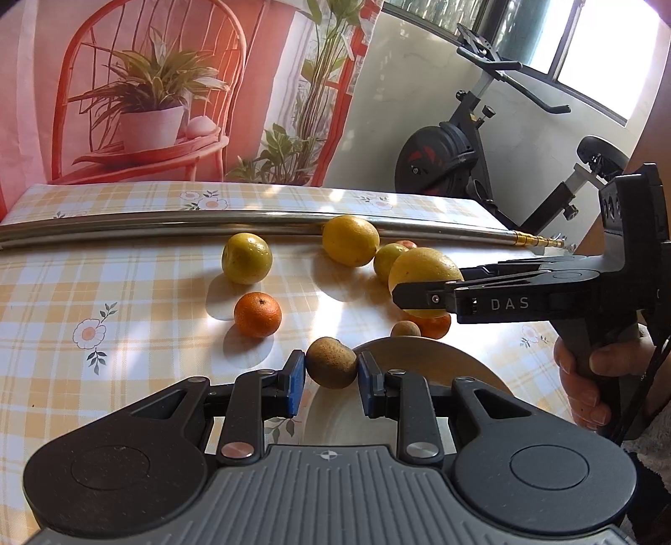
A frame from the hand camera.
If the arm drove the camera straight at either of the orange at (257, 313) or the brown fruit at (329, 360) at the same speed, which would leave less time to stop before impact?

the brown fruit

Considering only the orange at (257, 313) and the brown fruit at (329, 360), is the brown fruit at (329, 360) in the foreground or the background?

the foreground

